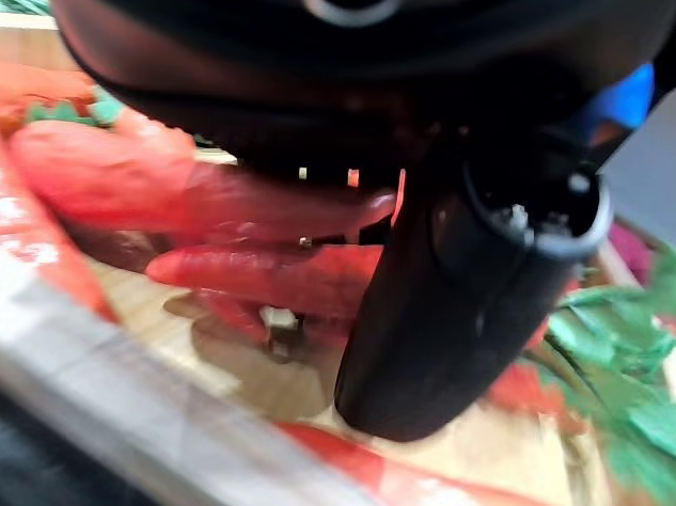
- point column 177, row 278 distance from viewpoint: 11 centimeters
- camera range to point column 166, row 297: 13 centimeters
- distance camera to point column 407, row 220: 6 centimeters
- point column 44, row 215 distance from lens: 10 centimeters
- depth at point column 98, row 222: 11 centimeters
- estimated 3D distance, point column 177, row 278 to point column 44, row 215: 4 centimeters
